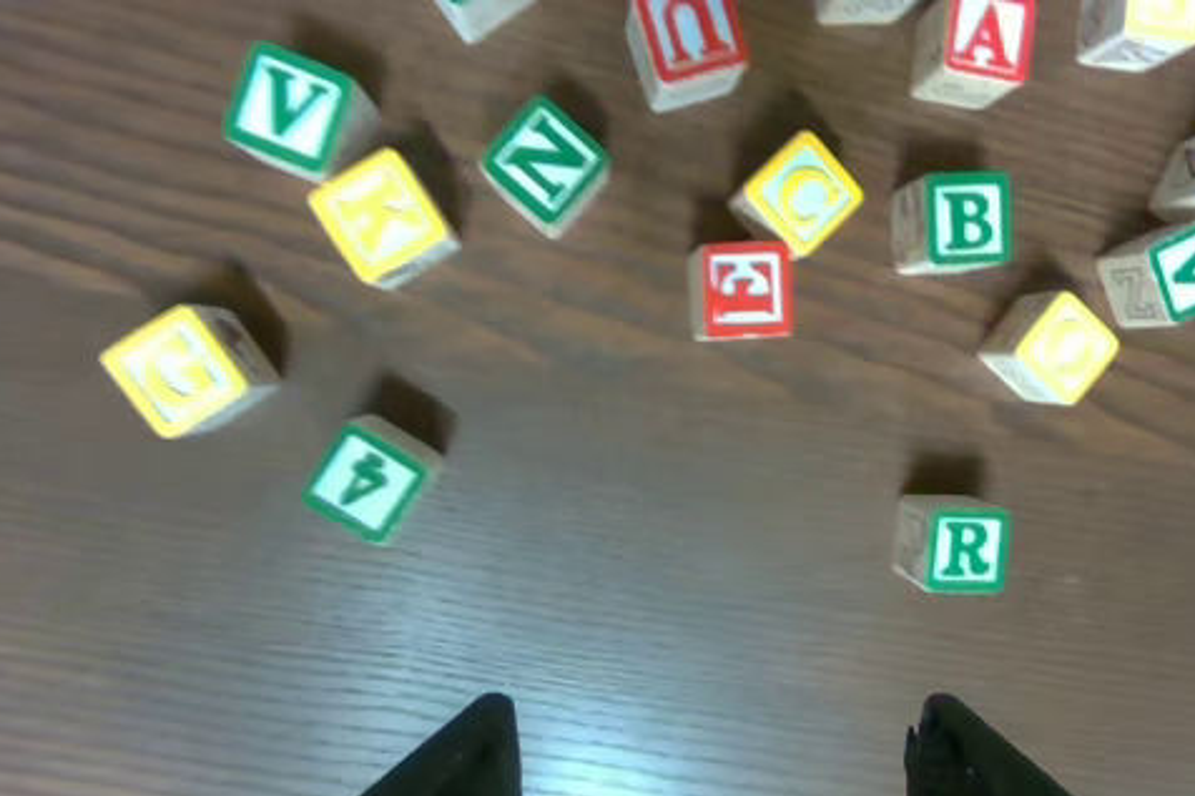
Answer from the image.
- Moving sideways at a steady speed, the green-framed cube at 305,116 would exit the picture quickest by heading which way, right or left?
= left
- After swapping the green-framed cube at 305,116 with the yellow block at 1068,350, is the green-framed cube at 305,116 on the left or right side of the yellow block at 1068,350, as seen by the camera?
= right
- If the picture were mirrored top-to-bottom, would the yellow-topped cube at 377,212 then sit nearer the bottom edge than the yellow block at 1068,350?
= yes
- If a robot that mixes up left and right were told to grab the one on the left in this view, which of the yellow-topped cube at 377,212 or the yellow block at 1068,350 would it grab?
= the yellow block
